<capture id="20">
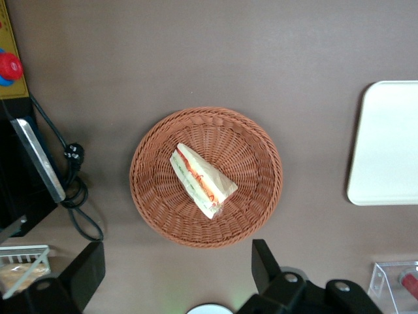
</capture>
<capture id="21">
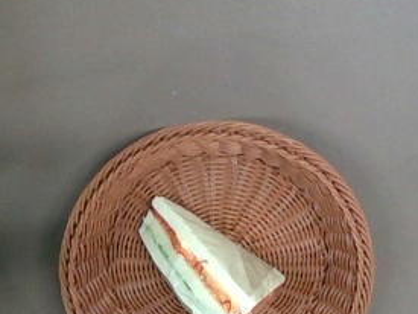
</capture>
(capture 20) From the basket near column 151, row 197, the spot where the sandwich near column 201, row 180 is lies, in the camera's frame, 11 cm to the right, 4 cm up and 8 cm back.
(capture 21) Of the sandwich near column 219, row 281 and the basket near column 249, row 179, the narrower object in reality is the sandwich.
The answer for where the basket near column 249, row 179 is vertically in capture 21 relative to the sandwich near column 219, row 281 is up.
